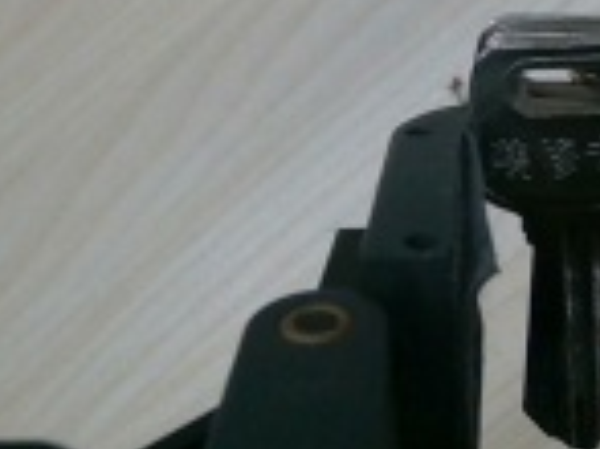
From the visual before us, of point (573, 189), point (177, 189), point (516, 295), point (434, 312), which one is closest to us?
point (434, 312)

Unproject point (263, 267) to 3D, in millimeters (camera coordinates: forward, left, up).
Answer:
(289, 10, -13)

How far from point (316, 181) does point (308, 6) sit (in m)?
0.06

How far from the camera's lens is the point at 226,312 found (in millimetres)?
294

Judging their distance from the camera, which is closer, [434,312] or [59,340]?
[434,312]

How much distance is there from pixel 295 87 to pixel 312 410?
228 mm

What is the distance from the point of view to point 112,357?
1.011 feet

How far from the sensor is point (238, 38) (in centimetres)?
29.4

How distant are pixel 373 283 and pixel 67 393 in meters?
0.25

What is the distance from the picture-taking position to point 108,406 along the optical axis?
308 mm

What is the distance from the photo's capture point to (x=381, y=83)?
275 millimetres

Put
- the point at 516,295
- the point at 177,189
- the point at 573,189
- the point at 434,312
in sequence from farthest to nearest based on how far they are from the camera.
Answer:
the point at 177,189, the point at 516,295, the point at 573,189, the point at 434,312

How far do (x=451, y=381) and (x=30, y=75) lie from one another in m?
0.27

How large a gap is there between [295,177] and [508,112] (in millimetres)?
186

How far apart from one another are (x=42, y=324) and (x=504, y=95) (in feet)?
0.80

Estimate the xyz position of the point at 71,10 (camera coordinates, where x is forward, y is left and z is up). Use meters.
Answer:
(0.317, 0.075, 0.073)

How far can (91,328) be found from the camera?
12.25 inches

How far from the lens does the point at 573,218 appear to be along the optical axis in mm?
103

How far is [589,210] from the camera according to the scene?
102 mm

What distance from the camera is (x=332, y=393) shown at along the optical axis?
6.6 centimetres

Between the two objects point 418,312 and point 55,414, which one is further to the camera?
point 55,414

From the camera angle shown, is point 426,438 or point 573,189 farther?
point 573,189

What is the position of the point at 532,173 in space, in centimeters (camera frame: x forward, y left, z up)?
(10.3, -2.8, 0.6)
